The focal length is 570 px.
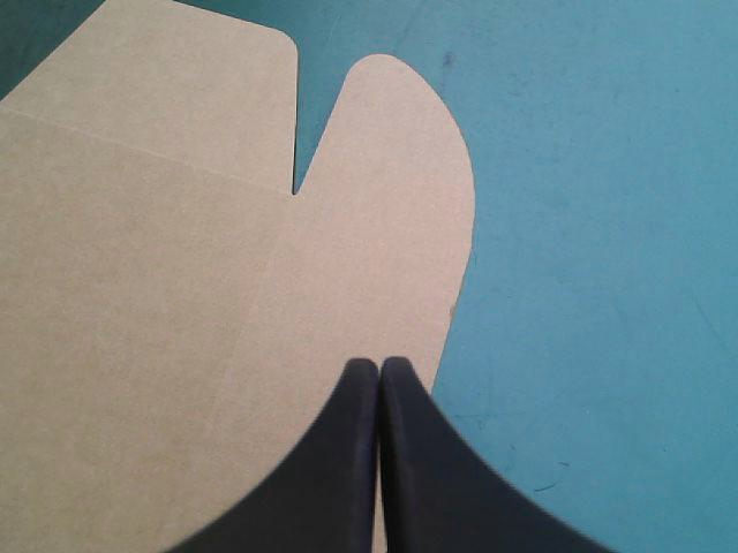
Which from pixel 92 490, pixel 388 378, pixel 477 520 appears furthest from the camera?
pixel 92 490

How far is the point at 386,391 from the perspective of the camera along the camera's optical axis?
102mm

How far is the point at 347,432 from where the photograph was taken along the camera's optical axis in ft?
0.289

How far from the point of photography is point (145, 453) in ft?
0.900

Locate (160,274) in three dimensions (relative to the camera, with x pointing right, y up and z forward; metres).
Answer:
(-0.108, -0.013, 0.300)

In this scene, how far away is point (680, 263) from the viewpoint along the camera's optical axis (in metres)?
0.301

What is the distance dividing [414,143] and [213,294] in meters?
0.137

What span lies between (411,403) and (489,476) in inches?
0.89

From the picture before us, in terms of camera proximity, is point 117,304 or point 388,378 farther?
point 117,304

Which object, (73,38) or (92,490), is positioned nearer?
(92,490)

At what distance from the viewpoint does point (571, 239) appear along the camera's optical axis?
305mm

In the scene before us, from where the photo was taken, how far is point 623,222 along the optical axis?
0.307 meters

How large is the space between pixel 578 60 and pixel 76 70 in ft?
0.959

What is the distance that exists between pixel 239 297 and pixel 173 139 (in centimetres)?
10.0

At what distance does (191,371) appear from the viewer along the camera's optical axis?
11.24 inches

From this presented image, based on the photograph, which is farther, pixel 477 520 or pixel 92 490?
pixel 92 490

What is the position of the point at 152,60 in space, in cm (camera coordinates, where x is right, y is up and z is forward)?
(-12.6, 11.1, 33.6)

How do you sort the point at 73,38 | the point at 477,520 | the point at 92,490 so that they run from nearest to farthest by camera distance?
1. the point at 477,520
2. the point at 92,490
3. the point at 73,38

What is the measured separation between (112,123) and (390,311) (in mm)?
189

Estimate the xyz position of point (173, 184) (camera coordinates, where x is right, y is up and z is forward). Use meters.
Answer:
(-0.107, 0.036, 0.314)

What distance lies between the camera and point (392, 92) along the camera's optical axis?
0.331 metres

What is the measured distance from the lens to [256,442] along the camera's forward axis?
0.276 m
